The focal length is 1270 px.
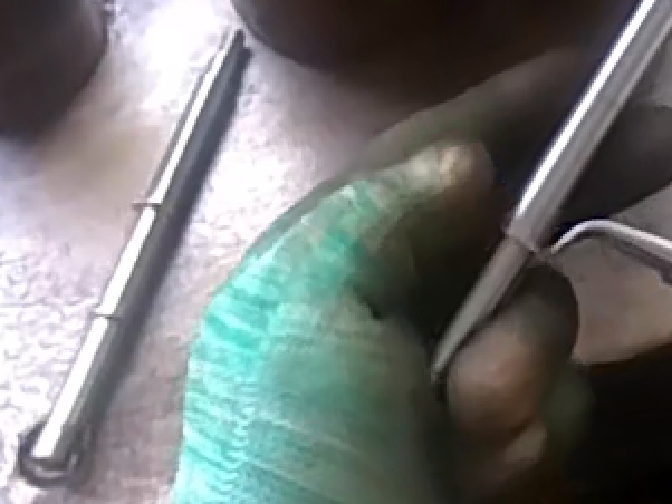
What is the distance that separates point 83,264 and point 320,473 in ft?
0.630

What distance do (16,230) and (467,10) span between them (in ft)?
0.582

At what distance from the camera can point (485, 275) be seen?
298 millimetres

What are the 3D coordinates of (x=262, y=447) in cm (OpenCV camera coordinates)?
(-1.5, 3.9, 26.4)

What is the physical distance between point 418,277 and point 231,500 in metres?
0.065

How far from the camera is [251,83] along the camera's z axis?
456 millimetres

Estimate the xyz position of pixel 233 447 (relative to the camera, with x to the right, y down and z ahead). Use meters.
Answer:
(-0.021, 0.040, 0.265)

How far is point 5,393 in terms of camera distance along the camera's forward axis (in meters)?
0.411

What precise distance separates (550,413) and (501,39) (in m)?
0.216

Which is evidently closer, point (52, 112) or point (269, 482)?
point (269, 482)

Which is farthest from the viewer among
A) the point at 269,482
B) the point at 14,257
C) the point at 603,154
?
the point at 14,257

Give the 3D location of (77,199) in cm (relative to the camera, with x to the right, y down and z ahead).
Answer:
(-9.0, -1.9, 45.0)

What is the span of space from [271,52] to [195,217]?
0.071m

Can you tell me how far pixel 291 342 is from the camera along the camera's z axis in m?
0.267

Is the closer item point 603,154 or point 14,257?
point 603,154

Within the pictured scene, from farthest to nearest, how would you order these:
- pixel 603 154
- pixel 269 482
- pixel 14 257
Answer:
pixel 14 257
pixel 603 154
pixel 269 482

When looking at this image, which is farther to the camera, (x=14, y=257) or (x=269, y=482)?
(x=14, y=257)

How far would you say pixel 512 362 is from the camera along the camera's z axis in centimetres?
28.0

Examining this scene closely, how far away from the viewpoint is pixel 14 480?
398mm

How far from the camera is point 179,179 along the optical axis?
1.402 ft

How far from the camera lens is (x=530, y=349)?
28.6 centimetres

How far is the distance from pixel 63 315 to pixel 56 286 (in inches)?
0.44

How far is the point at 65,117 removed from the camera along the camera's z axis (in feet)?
1.523
